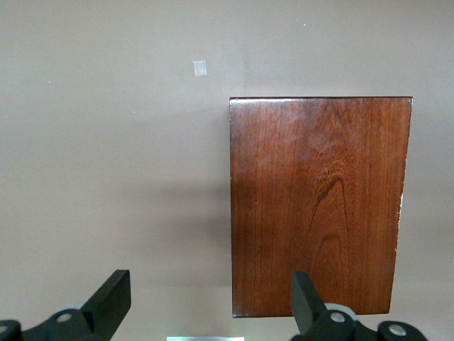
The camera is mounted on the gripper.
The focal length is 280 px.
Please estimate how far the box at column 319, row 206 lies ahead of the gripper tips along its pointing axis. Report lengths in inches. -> 9.5 in
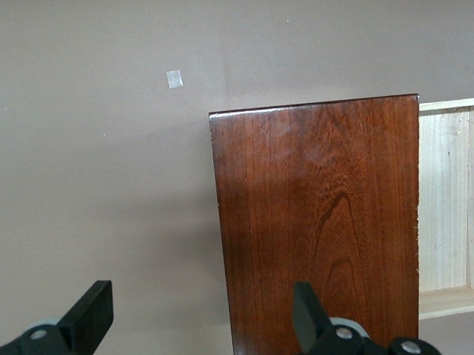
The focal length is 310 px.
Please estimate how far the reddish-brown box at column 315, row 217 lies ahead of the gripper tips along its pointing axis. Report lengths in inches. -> 8.7 in
